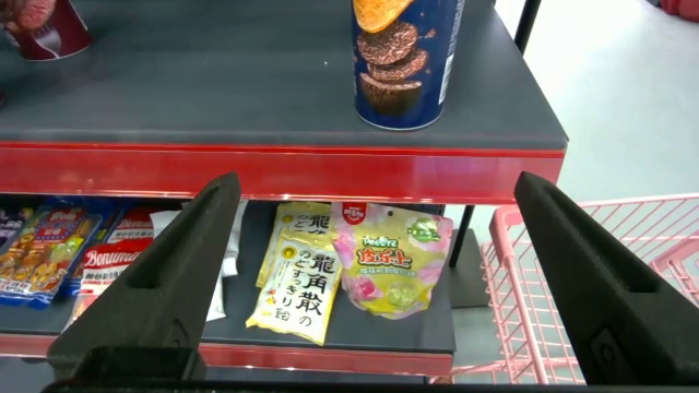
Can you tell how far the yellow snack bag near (306, 278) is from the camera (mm)? Leave out the unit.
Answer:
632
Judge whether pixel (371, 87) lies more than 600 millimeters away from the camera.
Answer:
no
How far from the yellow snack bag near (306, 278) is pixel (371, 87) (mm)? Leave out the unit.
Answer:
459
Would the green-and-pink snack bag near (393, 262) be more than 670 millimeters from the camera in this shot?
Answer:
no
Camera-to-pixel (333, 360) range (mm)? Leave out the unit.
Answer:
595
depth from camera for pixel (656, 59)
I need it in mm. Leave out the unit.
Answer:
1966
depth of pixel (93, 206)
I need it in mm. Leave out the unit.
Answer:
745
